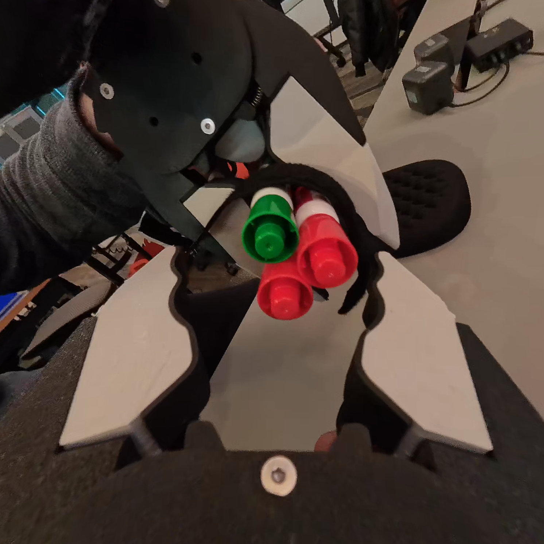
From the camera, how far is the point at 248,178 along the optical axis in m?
0.123

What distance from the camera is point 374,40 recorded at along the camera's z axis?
1659mm

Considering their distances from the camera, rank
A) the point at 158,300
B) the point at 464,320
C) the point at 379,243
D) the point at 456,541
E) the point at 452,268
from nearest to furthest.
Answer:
the point at 456,541, the point at 158,300, the point at 379,243, the point at 464,320, the point at 452,268

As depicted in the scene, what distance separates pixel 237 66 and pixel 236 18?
0.55 inches

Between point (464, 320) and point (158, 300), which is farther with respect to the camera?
point (464, 320)

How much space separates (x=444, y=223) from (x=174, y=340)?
0.243 m

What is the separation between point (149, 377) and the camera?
69mm

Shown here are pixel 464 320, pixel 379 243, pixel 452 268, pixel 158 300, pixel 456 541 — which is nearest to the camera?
pixel 456 541

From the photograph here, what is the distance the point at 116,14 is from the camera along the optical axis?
10.7 centimetres

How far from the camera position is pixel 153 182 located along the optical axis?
141 millimetres

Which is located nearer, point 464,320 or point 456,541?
point 456,541

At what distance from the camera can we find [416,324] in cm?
8.5

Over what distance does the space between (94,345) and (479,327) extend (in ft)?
0.711

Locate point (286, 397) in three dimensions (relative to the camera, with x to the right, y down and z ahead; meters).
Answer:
(0.012, 0.102, 0.238)

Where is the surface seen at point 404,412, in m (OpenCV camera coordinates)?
(0.028, 0.030, 0.062)

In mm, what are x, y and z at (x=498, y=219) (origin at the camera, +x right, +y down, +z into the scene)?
(184, -42, 236)

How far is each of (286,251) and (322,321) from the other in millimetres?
185

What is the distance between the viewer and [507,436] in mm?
58

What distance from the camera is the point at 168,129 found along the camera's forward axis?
0.125m

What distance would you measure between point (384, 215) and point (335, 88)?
5.8 centimetres

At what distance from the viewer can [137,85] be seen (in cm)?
11.8

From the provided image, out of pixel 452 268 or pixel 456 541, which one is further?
pixel 452 268

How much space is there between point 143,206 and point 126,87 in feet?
0.576
